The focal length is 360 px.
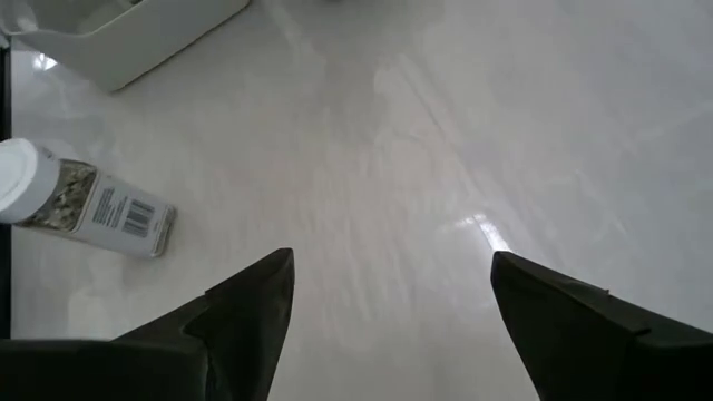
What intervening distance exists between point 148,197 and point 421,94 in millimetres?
216

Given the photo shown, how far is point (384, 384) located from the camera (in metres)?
0.214

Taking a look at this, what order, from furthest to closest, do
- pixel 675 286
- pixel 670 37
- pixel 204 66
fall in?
pixel 204 66 > pixel 670 37 > pixel 675 286

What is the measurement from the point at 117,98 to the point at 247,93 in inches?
5.52

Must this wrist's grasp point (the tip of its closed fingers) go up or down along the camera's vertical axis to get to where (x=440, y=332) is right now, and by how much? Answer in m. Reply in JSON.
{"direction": "down", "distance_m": 0.061}

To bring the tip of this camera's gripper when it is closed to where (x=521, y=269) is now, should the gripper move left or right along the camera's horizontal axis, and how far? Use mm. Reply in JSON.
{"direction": "right", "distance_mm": 30}

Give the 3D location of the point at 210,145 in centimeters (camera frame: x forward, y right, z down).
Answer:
(30.4, -12.8, -4.8)

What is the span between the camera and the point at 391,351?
8.65 inches

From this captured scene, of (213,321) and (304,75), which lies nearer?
(213,321)

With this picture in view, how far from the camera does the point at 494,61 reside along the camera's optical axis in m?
0.277

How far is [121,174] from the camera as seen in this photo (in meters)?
0.311

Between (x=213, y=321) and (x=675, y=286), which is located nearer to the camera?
(x=213, y=321)

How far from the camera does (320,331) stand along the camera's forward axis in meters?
0.232

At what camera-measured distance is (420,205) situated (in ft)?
0.816

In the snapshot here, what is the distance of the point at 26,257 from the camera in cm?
30.0

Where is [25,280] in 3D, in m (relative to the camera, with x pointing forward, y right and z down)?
(0.292, -0.276, 0.064)

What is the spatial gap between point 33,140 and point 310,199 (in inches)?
11.79

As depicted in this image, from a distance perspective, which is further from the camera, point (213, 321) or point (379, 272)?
point (379, 272)

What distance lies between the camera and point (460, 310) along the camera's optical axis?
8.66 inches

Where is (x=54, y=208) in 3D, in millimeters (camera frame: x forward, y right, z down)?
(194, -168, 4)

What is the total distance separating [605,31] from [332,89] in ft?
0.695

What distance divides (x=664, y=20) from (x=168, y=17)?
15.56 inches

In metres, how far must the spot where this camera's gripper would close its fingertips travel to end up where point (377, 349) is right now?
0.133

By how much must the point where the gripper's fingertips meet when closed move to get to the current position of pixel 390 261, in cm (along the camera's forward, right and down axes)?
(13.0, 0.8, 2.1)

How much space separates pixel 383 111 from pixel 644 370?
246 mm

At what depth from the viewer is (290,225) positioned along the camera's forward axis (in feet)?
0.862

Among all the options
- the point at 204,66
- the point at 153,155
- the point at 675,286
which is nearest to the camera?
the point at 675,286
